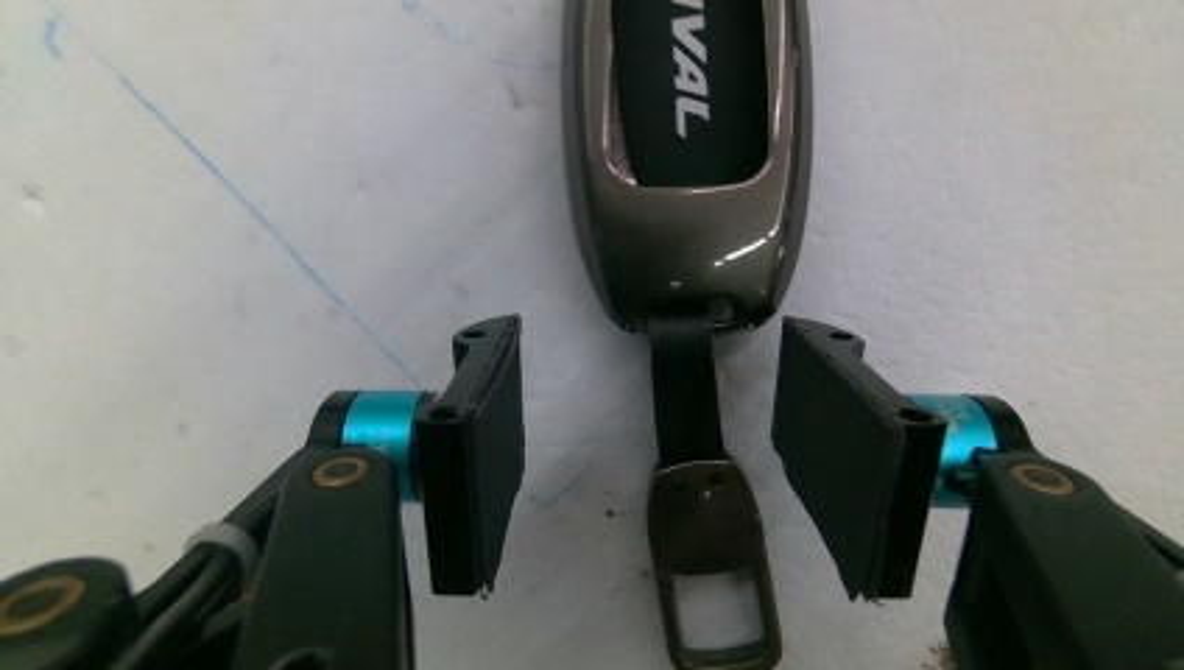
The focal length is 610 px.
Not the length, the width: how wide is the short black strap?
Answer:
Roughly 1.0cm
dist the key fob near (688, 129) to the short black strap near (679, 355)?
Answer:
Roughly 3.7cm
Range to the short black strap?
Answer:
Roughly 10.3cm
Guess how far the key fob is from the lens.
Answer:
Roughly 9.9cm
